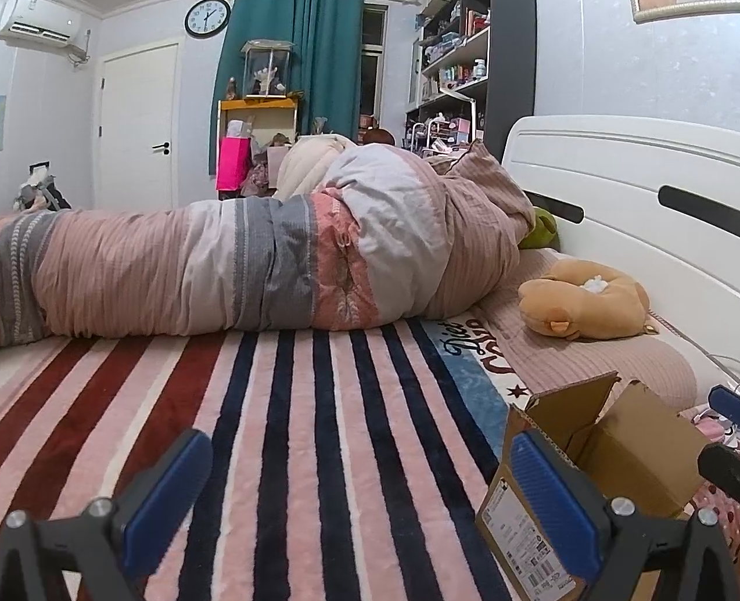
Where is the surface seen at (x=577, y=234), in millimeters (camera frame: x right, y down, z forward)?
(660, -220, 990)

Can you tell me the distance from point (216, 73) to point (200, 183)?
3.262 ft

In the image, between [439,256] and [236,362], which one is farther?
[439,256]

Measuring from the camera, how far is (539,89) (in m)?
1.32

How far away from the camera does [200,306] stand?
58.9 centimetres

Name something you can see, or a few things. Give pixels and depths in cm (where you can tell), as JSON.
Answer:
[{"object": "rolled quilt", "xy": [224, 272], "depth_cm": 58.6}, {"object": "tan plush toy", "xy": [584, 301], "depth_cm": 56.4}, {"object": "white headboard", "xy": [683, 237]}, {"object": "striped blanket", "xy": [276, 446], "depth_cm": 41.3}, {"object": "pillow", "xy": [596, 359], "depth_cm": 48.8}]

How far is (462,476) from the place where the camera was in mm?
387

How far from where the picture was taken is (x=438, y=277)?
684 millimetres

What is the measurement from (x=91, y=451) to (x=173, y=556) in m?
0.20

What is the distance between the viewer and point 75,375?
455 millimetres

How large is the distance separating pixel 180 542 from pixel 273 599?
11.2 centimetres

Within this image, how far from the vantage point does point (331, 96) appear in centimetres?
255.7

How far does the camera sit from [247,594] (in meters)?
0.22

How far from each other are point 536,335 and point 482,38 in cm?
155.1

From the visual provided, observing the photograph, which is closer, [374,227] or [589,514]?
[589,514]

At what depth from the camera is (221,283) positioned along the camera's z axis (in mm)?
587

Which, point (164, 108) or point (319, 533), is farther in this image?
point (164, 108)

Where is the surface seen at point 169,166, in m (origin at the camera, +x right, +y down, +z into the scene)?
(-1.753, -1.217, 2.636)
